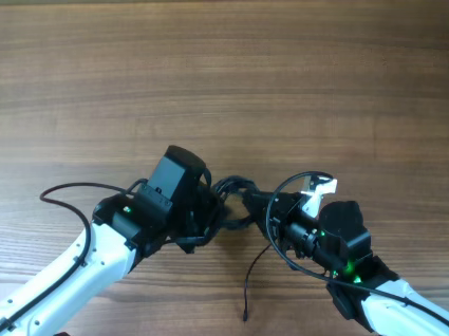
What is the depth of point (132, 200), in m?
0.620
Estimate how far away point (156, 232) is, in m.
0.586
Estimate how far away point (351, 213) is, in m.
0.644
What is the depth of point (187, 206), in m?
0.682
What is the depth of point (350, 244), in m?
0.619
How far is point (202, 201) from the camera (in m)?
0.715
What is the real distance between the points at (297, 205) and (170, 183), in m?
0.229
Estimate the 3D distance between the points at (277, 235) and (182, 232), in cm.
15.6
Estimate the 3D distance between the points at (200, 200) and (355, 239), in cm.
22.8
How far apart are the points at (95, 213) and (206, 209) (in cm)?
20.0
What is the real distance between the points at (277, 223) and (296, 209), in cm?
4.4
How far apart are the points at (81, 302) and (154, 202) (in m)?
0.159
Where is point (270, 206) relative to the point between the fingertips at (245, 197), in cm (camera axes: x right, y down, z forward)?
4.1, 1.6, -1.1
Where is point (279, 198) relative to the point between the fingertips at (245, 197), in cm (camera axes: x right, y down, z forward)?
5.0, 0.1, -4.3
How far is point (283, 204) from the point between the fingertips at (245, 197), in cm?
7.9
